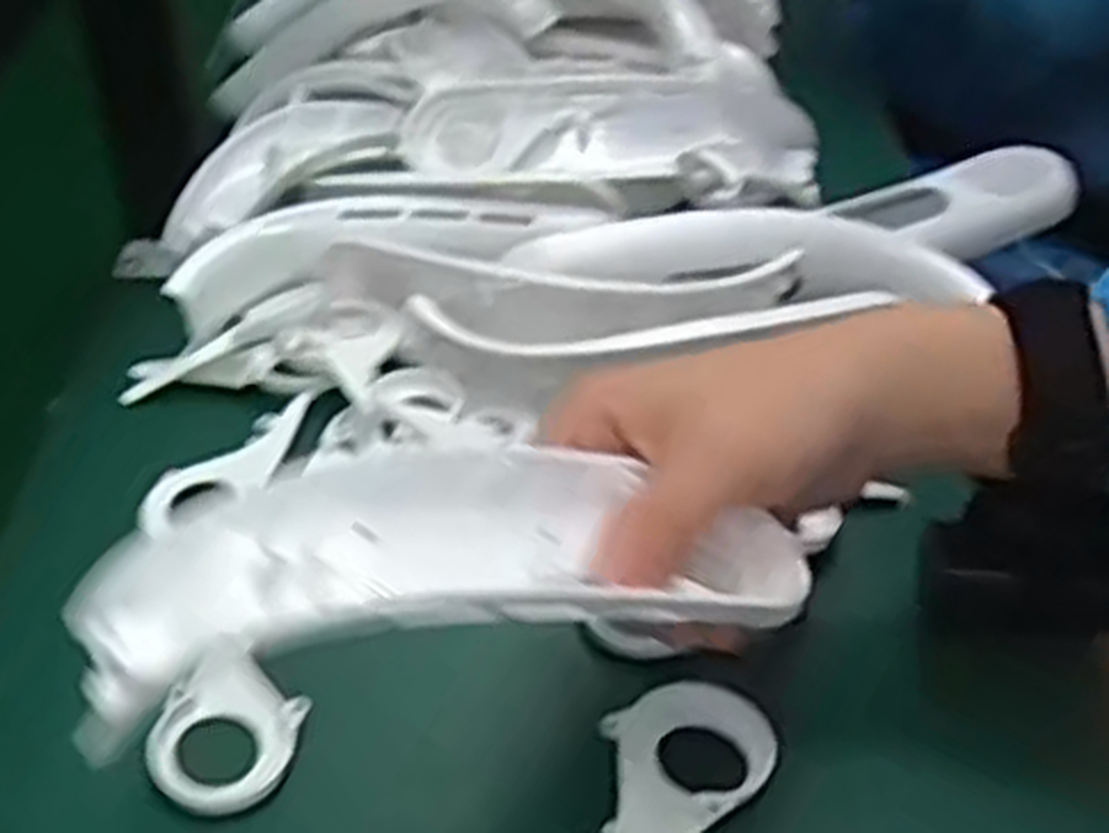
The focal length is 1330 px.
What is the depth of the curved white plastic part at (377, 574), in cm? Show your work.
Endpoints: (81, 688), (796, 542)
Real size ~ 19.5 cm
Size in pixels = sqrt((796 - 81)**2 + (688 - 542)**2) = 730 px
Distance from the camera = focal length * real size / size in pixels = 1330 * 19.5 / 730 = 35.5 cm
